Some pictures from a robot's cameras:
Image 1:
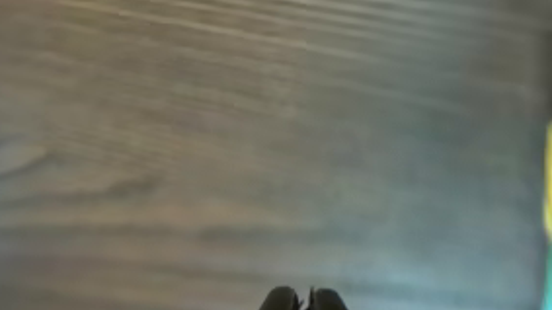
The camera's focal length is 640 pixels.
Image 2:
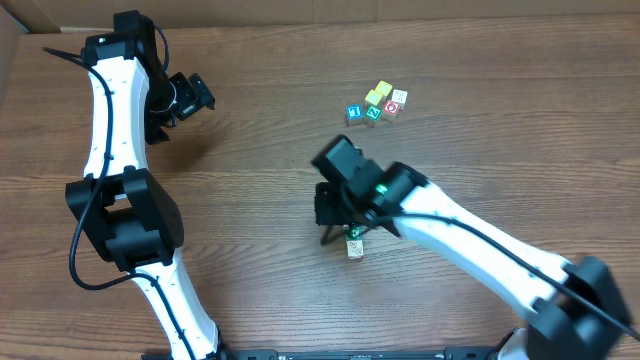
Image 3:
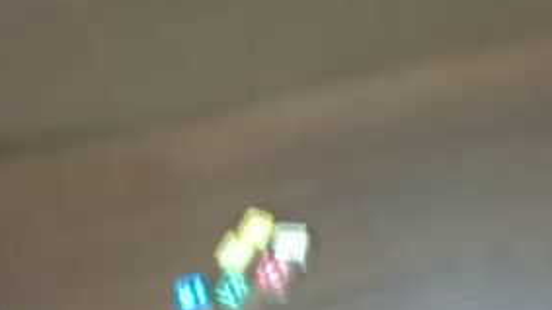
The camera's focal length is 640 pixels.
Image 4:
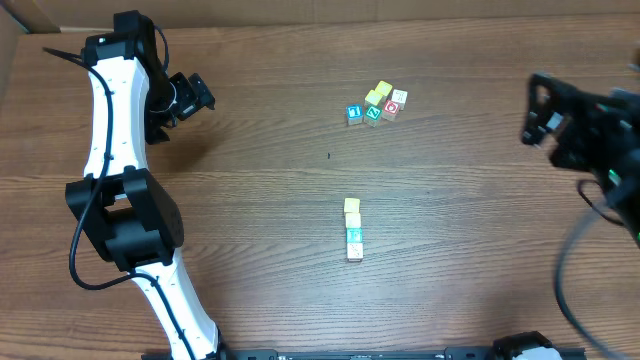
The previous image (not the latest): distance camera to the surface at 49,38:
69.5 centimeters
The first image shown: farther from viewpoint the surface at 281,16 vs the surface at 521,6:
the surface at 281,16
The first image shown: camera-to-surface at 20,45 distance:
25.7 centimeters
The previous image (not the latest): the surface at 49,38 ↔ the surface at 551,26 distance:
56.1 centimeters
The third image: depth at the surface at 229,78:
75.3 centimeters
